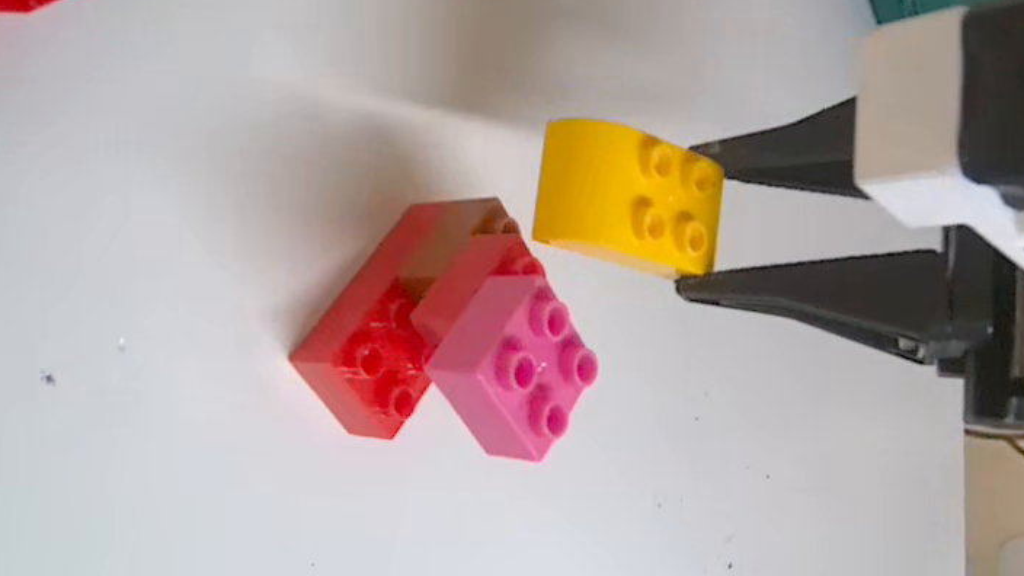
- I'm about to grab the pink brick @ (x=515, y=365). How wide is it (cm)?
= 3.8
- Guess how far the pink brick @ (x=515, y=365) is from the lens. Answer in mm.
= 260
